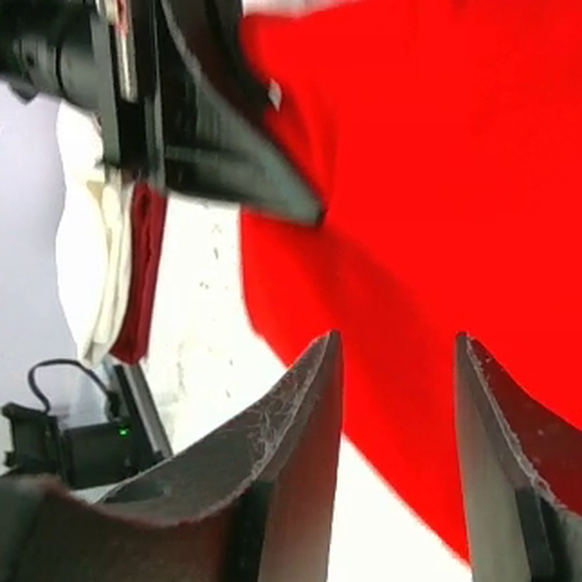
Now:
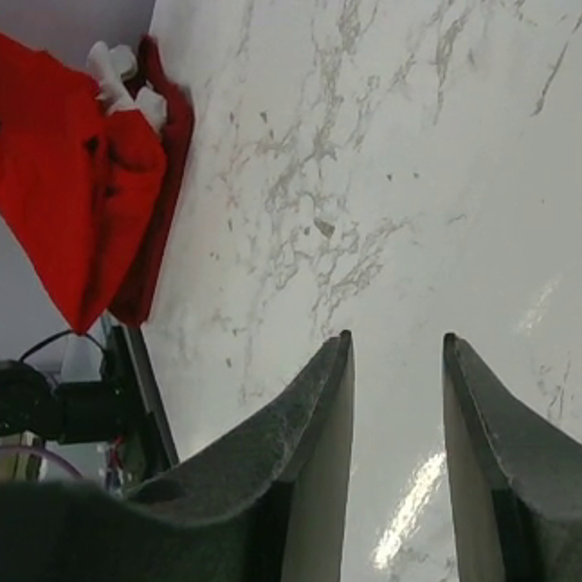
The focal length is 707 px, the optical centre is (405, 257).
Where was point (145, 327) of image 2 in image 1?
[144, 363]
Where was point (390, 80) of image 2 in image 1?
hidden
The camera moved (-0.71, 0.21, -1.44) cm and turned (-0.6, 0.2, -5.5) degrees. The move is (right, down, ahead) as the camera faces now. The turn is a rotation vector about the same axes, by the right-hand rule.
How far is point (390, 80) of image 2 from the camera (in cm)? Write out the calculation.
Match in image 1: hidden, so can't triangulate
Depth ~ 37.1 cm
